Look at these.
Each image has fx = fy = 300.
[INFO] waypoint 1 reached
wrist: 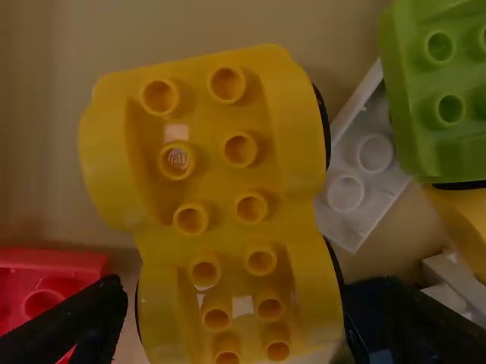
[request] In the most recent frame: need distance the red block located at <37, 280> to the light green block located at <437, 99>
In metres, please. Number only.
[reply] 0.12
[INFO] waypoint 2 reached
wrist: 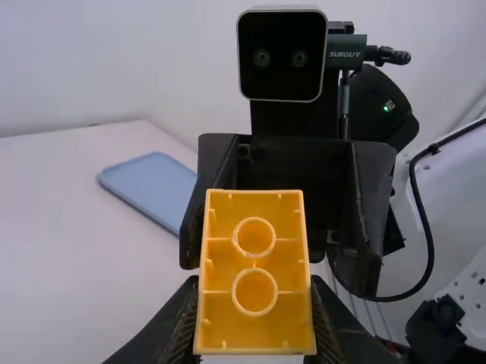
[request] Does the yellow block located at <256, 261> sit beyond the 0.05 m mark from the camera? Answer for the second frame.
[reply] Yes
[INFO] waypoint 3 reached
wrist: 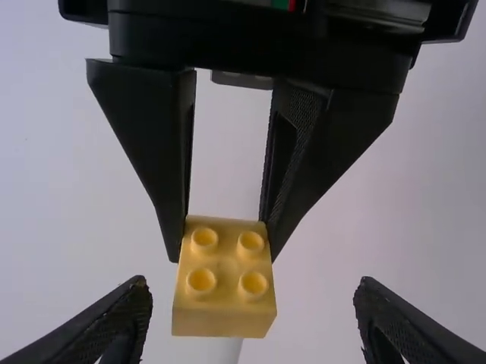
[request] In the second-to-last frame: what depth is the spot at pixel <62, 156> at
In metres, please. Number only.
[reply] 0.53
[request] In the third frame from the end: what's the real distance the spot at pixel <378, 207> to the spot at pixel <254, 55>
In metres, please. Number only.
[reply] 0.07
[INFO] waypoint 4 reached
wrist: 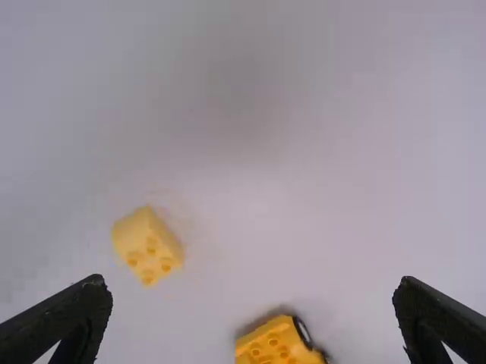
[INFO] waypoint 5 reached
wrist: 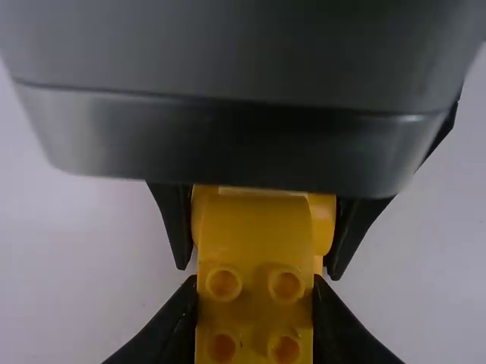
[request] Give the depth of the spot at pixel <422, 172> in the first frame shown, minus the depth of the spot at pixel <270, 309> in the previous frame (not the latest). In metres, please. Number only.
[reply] -0.16
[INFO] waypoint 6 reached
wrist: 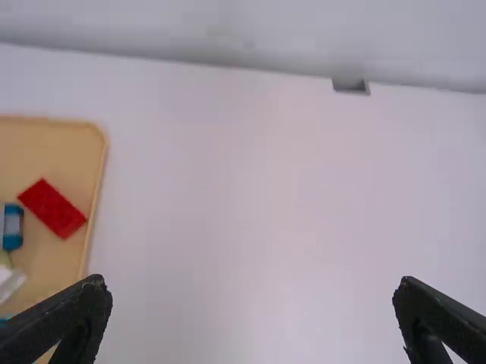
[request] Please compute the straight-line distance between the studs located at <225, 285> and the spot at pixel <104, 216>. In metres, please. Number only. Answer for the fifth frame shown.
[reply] 0.09
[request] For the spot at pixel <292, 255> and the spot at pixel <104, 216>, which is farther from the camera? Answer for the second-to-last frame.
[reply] spot at pixel <104, 216>
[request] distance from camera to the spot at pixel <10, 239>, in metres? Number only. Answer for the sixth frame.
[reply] 0.29
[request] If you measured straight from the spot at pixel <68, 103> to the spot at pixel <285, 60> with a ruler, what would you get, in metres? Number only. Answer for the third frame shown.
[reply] 0.46
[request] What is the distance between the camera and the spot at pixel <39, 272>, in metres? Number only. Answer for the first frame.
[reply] 0.09
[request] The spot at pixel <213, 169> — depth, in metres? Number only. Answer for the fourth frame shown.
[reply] 0.21
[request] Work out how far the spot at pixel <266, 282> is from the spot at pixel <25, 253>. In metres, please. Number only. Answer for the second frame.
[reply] 0.37
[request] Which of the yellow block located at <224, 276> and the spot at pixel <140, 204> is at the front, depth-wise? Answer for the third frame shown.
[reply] yellow block located at <224, 276>
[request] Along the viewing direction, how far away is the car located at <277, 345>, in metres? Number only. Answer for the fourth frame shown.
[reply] 0.23
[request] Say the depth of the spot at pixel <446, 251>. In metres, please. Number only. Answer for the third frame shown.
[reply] 0.20
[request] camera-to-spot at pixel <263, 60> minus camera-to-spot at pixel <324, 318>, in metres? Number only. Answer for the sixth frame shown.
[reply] 0.15
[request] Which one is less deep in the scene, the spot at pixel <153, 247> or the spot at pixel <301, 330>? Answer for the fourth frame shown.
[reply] spot at pixel <153, 247>
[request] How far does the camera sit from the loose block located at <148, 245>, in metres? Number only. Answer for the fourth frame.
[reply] 0.20
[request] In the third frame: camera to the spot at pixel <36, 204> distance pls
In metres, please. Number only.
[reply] 0.42
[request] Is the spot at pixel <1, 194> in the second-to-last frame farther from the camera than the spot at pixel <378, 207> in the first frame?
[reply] Yes
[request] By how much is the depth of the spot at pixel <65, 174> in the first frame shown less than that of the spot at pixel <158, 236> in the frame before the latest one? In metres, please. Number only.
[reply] 0.05
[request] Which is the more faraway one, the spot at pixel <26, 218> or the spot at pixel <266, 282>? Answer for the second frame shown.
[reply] spot at pixel <26, 218>
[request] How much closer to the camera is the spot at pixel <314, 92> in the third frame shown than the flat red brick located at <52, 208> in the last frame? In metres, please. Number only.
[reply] 0.23
